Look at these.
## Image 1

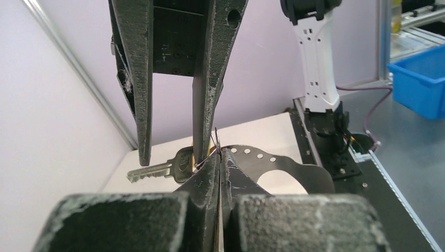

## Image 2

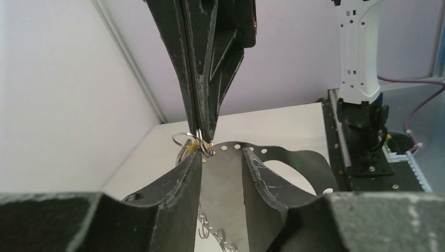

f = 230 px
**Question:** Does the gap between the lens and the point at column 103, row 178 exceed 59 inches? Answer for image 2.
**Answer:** no

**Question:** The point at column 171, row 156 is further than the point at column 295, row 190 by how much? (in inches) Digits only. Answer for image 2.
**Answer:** 28

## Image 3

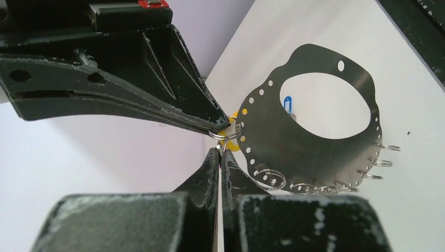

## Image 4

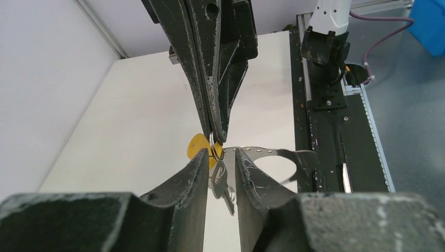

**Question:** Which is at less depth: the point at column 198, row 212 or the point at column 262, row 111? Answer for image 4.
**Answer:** point at column 198, row 212

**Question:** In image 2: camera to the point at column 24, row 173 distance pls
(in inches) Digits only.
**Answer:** 22

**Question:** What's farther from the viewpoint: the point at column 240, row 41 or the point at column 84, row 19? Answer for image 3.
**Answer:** point at column 240, row 41

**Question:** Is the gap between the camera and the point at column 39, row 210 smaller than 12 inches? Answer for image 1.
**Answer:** no

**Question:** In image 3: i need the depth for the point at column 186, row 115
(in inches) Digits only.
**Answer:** 6

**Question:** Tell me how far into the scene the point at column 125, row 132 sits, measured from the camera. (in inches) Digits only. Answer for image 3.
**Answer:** 31

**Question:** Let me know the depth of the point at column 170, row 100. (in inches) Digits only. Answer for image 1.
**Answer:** 36

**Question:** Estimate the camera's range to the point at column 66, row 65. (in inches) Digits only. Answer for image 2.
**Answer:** 27

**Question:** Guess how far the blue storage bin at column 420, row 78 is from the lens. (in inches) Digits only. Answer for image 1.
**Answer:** 20

